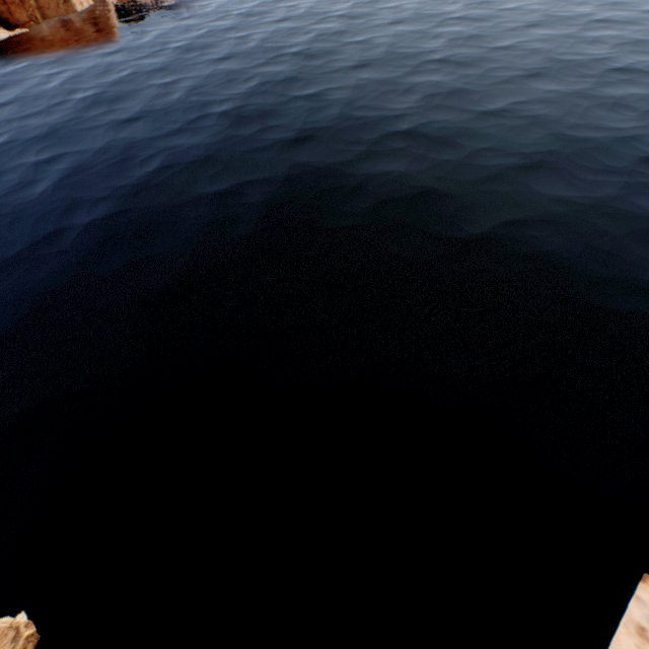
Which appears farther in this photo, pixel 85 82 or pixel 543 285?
pixel 85 82

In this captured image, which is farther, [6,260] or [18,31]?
[18,31]

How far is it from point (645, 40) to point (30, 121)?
248ft

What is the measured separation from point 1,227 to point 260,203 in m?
20.0

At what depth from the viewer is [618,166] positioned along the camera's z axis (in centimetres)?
2527

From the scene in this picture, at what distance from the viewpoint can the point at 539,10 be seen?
51.7 meters

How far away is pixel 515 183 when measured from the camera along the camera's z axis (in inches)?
975

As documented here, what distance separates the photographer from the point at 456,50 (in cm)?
4300

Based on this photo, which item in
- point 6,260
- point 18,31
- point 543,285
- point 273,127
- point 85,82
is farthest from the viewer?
point 18,31

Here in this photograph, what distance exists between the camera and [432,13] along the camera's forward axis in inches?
2133

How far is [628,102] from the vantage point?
31453 mm

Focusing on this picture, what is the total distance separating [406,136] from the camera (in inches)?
1179

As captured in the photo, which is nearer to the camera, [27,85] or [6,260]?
[6,260]

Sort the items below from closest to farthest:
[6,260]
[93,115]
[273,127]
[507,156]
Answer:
1. [6,260]
2. [507,156]
3. [273,127]
4. [93,115]

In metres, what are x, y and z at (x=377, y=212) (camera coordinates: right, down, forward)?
(3.86, -8.13, 23.53)

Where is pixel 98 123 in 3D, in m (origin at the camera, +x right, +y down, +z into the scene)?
(-24.73, -22.06, 35.56)

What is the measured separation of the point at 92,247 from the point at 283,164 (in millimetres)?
16236

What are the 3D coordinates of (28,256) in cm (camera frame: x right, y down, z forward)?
(-2079, -482, 2283)

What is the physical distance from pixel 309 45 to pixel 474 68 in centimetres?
2431

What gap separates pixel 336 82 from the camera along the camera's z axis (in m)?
38.7

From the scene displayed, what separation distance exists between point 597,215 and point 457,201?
909cm

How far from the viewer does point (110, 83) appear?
140ft

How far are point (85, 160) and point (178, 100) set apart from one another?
14.1 metres
